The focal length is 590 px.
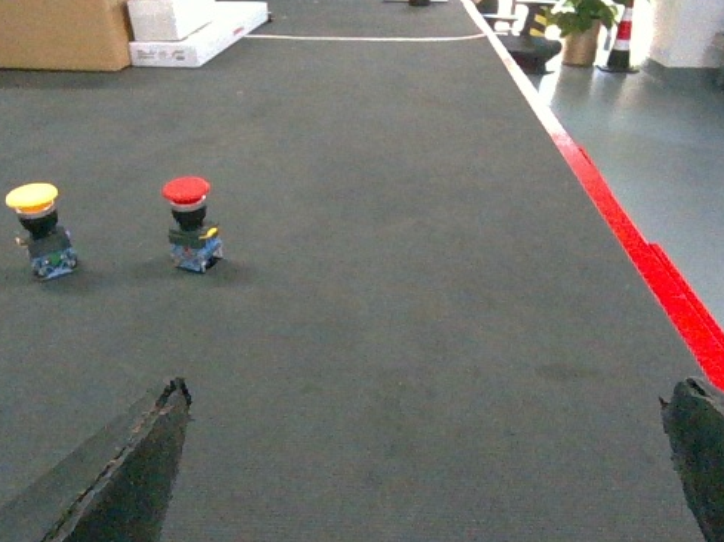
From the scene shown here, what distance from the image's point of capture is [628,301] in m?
0.506

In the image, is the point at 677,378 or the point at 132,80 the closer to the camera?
the point at 677,378

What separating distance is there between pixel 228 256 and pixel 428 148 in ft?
1.210

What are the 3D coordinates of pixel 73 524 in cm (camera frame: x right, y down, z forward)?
(-3.3, 2.9, 6.9)

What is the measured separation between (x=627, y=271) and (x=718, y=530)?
0.499 m

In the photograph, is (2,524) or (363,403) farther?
(363,403)

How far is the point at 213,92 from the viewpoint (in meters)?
1.033

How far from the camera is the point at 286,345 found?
0.452 meters

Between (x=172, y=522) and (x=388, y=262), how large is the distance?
0.300 meters

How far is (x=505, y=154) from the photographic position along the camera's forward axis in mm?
802

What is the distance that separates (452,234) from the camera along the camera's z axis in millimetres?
608

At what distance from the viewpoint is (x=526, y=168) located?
76.7 centimetres

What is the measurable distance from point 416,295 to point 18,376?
30.7 cm

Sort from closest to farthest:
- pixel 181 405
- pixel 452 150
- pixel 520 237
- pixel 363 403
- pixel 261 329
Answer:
pixel 181 405, pixel 363 403, pixel 261 329, pixel 520 237, pixel 452 150

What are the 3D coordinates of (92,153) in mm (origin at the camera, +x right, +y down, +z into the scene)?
(-358, -157, 794)

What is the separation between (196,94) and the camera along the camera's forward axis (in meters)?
1.024

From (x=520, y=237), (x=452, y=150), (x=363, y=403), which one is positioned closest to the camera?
(x=363, y=403)

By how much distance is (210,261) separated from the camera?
1.768 feet

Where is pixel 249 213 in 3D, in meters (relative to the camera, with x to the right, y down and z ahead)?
(-0.120, -0.061, 0.640)

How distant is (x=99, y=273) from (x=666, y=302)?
1.631 ft

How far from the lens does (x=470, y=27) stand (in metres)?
1.546

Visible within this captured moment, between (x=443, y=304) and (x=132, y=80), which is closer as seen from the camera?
(x=443, y=304)

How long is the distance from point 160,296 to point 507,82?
2.696ft
